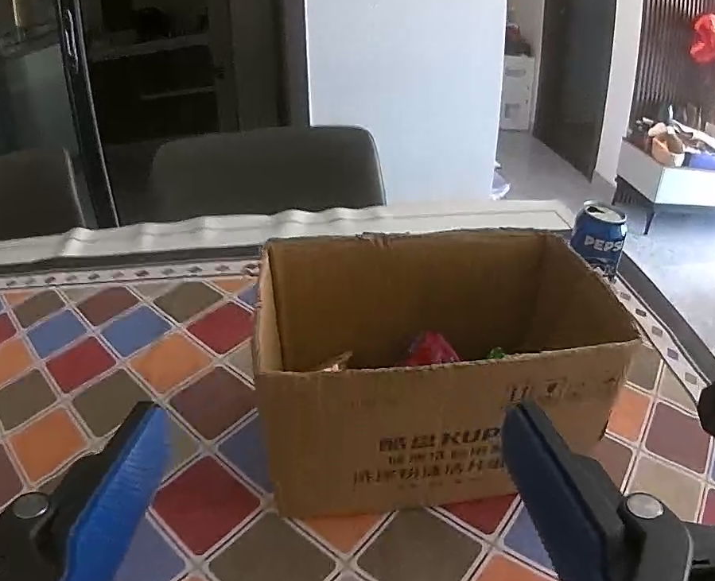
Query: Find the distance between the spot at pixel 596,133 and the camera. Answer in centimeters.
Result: 271.1 centimeters.
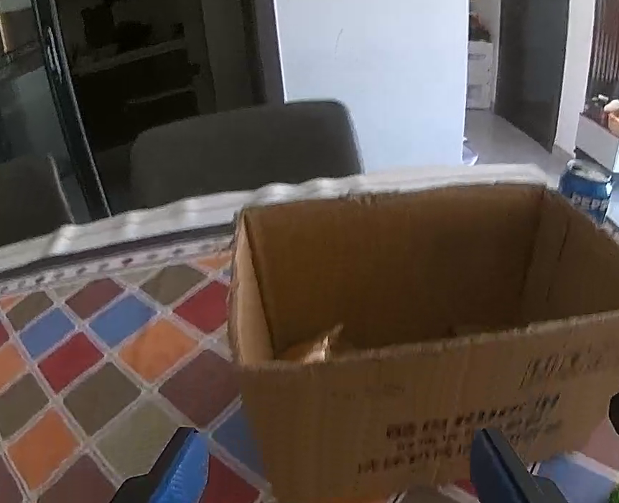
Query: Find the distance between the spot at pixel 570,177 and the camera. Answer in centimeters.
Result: 40.8 centimeters.
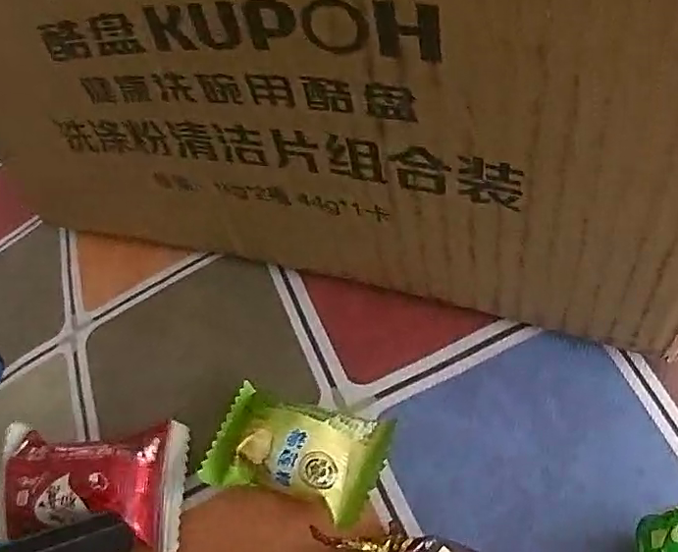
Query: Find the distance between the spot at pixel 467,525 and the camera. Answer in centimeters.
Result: 12.9 centimeters.
